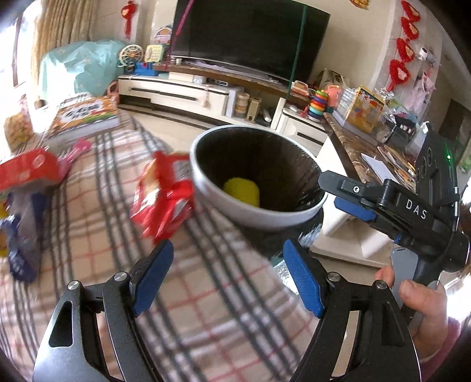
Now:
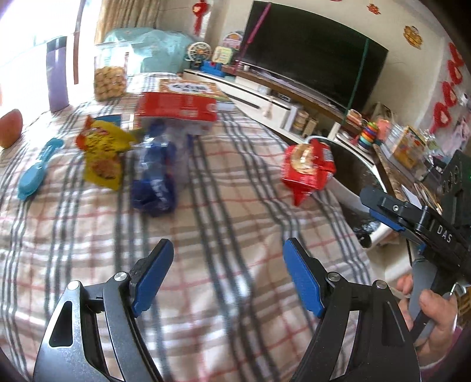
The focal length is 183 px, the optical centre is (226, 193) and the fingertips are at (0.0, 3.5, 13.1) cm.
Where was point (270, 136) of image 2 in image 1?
[147, 149]
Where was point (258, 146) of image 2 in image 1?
[124, 171]
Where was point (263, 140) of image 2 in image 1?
[134, 159]
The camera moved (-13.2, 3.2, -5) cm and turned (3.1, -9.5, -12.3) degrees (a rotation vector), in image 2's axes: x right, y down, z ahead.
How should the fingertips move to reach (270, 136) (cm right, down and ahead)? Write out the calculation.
Same point in image 1: (147, 149)
Lens distortion: too large to triangulate
Depth ≈ 29.8 cm
Right of the camera ≈ 7.7 cm
Down from the camera ≈ -9.8 cm
Offset = (right, down, depth) - fingertips = (7.7, -9.8, 29.8) - (0.0, 3.5, 13.1) = (7.7, -13.3, 16.7) cm
Between the fingers? no
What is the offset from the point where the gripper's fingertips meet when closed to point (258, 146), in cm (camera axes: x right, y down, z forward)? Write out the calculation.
Same point in image 1: (124, 171)
Lens distortion: too large to triangulate
Depth ≈ 26.9 cm
Right of the camera ≈ 4.9 cm
Down from the camera ≈ -7.2 cm
Offset = (right, down, depth) - fingertips = (4.9, -7.2, 26.9) - (0.0, 3.5, 13.1) = (4.9, -10.7, 13.8) cm
Between the fingers? no
